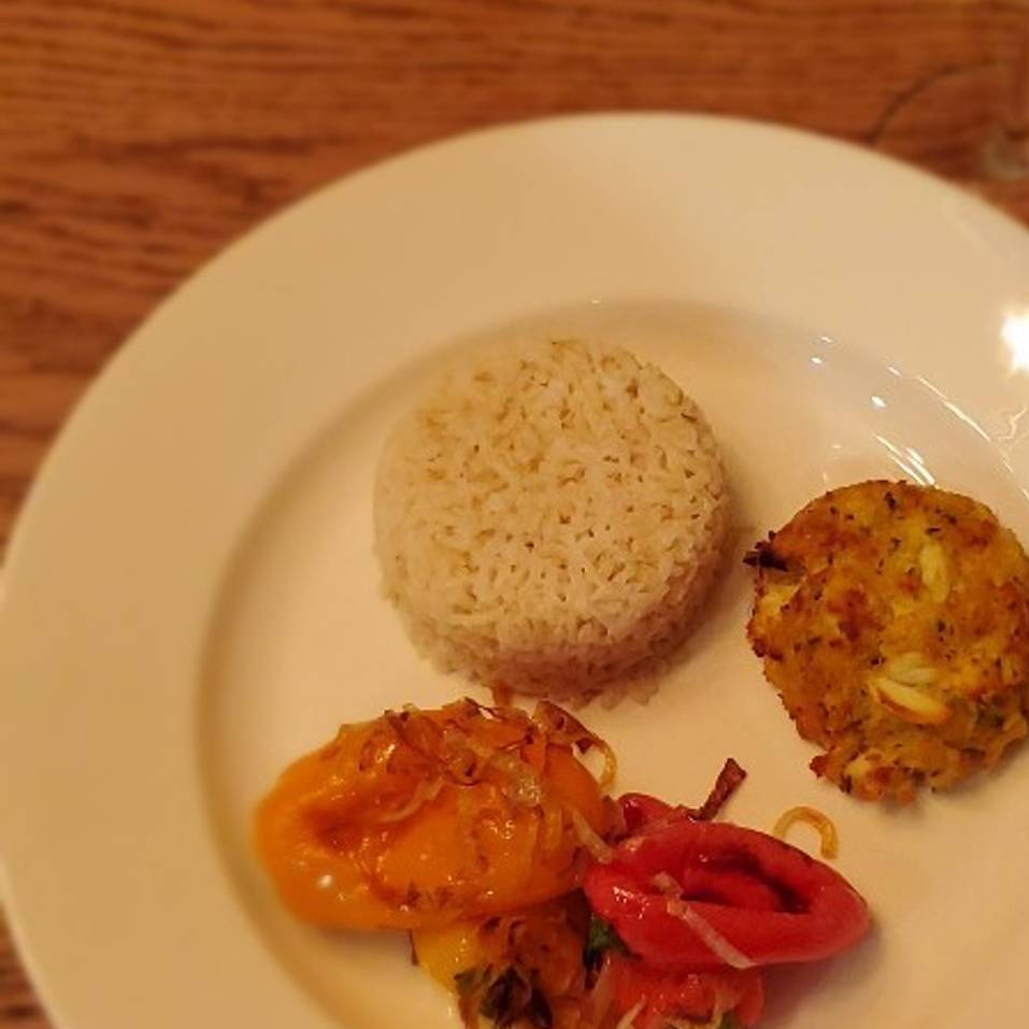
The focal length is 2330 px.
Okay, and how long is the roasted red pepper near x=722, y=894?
Approximately 2.2 inches.

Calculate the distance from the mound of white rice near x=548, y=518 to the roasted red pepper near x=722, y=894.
Approximately 3.7 inches.

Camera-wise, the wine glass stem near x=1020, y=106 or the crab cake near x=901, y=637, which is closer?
The crab cake.

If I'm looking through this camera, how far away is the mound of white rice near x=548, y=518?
Approximately 20.0 inches.

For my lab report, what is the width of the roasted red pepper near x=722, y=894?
Approximately 1.1 inches.

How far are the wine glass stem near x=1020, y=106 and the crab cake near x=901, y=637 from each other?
Approximately 6.2 inches.

